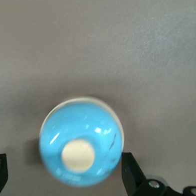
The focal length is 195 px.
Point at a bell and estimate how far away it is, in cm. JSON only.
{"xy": [81, 149], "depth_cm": 12.6}
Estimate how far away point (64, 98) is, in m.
0.159
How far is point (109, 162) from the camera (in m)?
0.130
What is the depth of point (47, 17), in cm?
15.7
